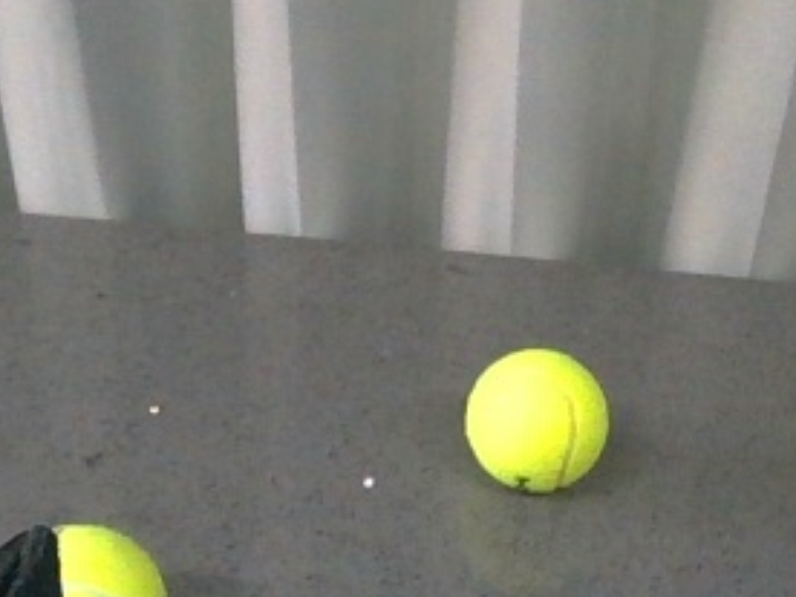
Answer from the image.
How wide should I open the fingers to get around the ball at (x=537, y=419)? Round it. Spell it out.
seven centimetres

